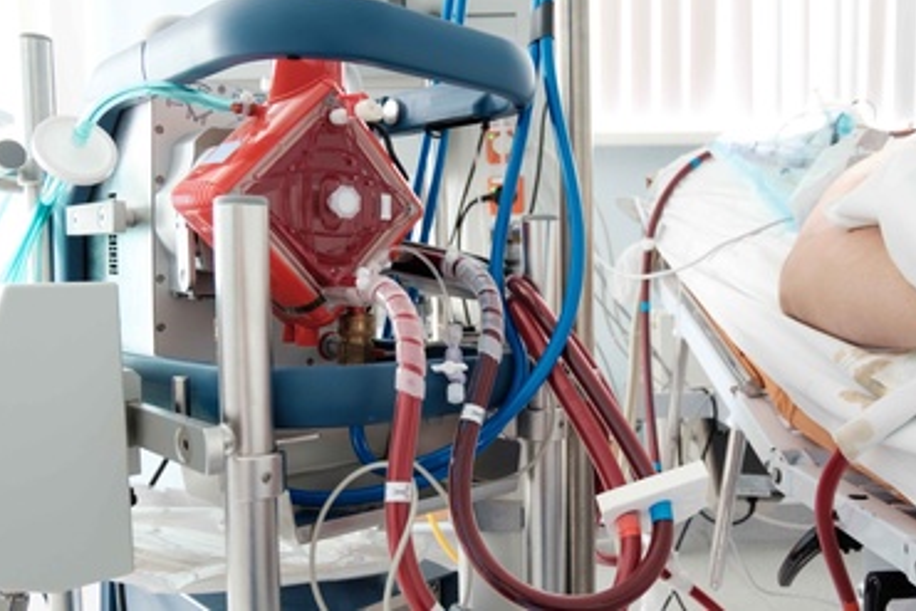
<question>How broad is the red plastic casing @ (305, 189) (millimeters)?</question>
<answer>161 mm</answer>
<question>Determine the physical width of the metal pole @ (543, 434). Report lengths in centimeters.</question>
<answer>3.5 cm</answer>
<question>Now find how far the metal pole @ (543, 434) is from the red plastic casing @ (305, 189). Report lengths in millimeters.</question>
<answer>294 mm</answer>
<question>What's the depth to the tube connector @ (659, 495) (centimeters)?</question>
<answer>76.7 cm</answer>
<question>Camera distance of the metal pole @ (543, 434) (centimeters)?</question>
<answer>94.3 cm</answer>
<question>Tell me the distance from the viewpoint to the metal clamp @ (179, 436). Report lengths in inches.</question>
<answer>29.7 in</answer>
